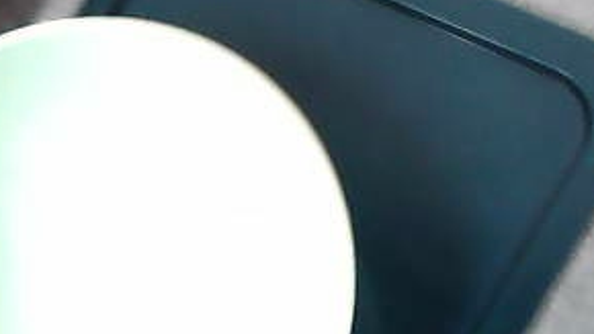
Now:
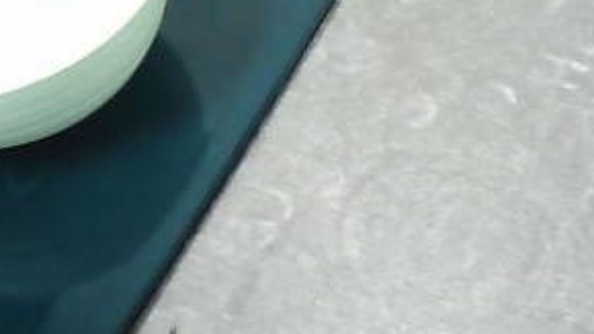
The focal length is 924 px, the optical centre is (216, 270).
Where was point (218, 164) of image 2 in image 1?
out of view
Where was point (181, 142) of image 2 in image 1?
out of view
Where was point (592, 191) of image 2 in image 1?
out of view
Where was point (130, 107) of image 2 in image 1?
out of view
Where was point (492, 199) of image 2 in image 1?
out of view
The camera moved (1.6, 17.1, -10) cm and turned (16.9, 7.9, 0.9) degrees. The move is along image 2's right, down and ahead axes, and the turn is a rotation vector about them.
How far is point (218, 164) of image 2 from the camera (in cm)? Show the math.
Same point in image 1: out of view, so can't triangulate
Estimated depth ≈ 31.2 cm
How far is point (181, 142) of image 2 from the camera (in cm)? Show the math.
Same point in image 1: out of view, so can't triangulate
Estimated depth ≈ 32.1 cm
